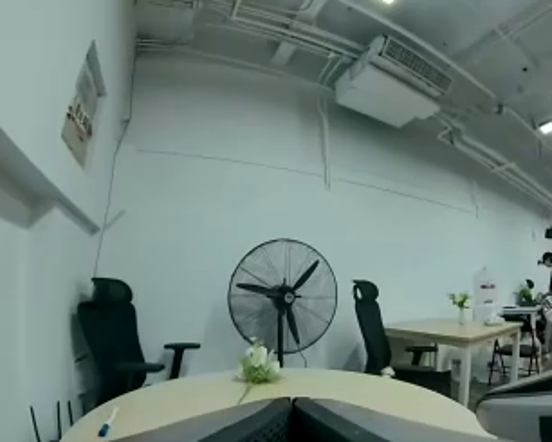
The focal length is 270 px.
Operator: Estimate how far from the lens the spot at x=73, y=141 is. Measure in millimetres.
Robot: The spot at x=73, y=141 sits about 1183 millimetres away.
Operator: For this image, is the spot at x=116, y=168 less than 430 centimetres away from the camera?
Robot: yes
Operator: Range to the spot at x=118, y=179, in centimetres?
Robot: That's 189.5 centimetres.
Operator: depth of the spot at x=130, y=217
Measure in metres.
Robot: Maybe 1.872 metres.
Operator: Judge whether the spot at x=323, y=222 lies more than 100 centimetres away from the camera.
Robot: yes
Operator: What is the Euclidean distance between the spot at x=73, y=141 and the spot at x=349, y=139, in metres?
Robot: Around 2.486 metres, point to point.
